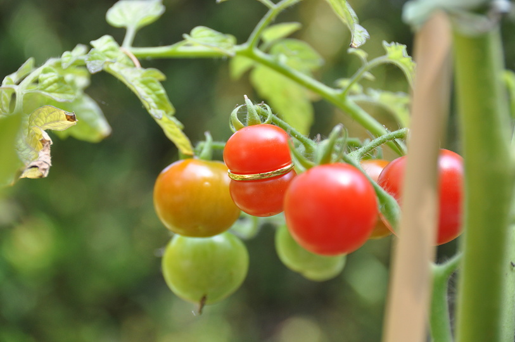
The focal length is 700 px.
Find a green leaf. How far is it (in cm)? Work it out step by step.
Pixel: (139, 87)
Edges: (96, 40), (192, 153)
Size in the image = √((192 − 96)² + (153 − 40)²) = 148 px
Actual size ≈ 5.9 cm
Distance = focal length × actual size ÷ size in the image = 700 × 5.9 ÷ 148 = 27.9 cm
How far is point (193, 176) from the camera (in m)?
0.28
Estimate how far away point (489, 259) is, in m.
0.19
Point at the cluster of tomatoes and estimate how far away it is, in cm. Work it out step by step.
Pixel: (270, 192)
Edges: (166, 225), (460, 187)
Size in the image = √((460 − 166)² + (225 − 187)²) = 296 px
Actual size ≈ 10.1 cm
Distance = focal length × actual size ÷ size in the image = 700 × 10.1 ÷ 296 = 23.9 cm
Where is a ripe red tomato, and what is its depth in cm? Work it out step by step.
Pixel: (330, 209)
Edges: (287, 227), (374, 191)
Size in the image = √((374 − 287)² + (227 − 191)²) = 94 px
Actual size ≈ 2.7 cm
Distance = focal length × actual size ÷ size in the image = 700 × 2.7 ÷ 94 = 20.1 cm
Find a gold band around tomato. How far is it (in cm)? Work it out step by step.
Pixel: (260, 175)
Edges: (230, 178), (292, 168)
Size in the image = √((292 − 230)² + (178 − 168)²) = 63 px
Actual size ≈ 2.1 cm
Distance = focal length × actual size ÷ size in the image = 700 × 2.1 ÷ 63 = 23.3 cm
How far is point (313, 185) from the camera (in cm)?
20.2
